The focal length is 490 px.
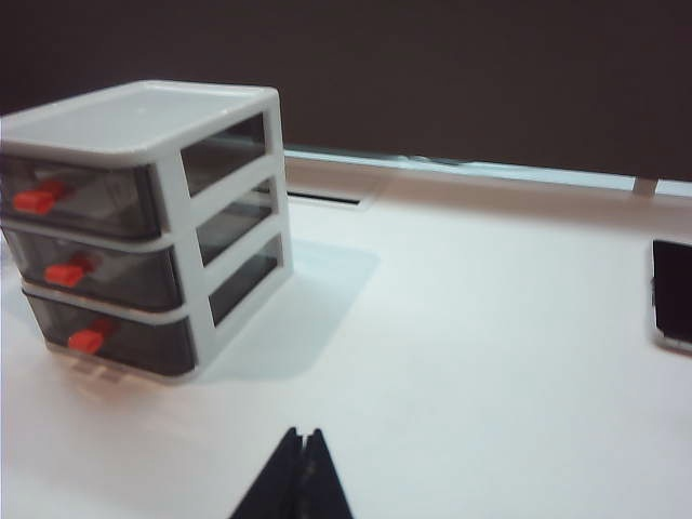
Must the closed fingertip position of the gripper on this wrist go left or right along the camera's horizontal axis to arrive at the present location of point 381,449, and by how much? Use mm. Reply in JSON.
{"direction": "right", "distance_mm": 25}

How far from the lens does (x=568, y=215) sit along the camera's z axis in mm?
527

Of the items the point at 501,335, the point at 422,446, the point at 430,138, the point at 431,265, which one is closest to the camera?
the point at 422,446

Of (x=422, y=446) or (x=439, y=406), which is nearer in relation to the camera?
(x=422, y=446)

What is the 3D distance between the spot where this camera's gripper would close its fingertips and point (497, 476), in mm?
194

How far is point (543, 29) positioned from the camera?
517mm

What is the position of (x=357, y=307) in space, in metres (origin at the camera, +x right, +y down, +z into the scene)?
(0.004, 0.039, 0.389)

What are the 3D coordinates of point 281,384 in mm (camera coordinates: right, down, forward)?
(-45, 81, 316)

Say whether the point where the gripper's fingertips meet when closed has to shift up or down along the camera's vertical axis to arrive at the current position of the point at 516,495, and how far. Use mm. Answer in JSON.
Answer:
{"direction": "down", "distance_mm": 80}

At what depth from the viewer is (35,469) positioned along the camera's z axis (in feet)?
0.86

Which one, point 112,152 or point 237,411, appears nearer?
point 112,152

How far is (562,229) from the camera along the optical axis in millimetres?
499

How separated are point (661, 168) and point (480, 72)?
0.23 m

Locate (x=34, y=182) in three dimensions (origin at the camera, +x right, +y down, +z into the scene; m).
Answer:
(-0.174, -0.042, 0.271)

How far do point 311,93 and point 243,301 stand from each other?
0.37 metres

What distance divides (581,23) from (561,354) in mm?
358

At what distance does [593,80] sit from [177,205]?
18.16 inches

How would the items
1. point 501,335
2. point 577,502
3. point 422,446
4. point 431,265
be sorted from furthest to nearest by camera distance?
point 431,265 → point 501,335 → point 422,446 → point 577,502

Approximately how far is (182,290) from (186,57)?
507 mm

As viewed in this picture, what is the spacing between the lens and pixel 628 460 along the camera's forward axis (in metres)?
0.26

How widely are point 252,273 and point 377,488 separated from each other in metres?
0.19

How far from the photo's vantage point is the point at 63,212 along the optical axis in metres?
0.28

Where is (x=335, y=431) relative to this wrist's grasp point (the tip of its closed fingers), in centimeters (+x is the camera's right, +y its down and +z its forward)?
(-0.1, 6.2, 18.6)

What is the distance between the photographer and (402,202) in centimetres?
56.7

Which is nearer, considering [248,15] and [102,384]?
[102,384]

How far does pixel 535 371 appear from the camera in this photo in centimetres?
32.2

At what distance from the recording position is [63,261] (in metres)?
0.30
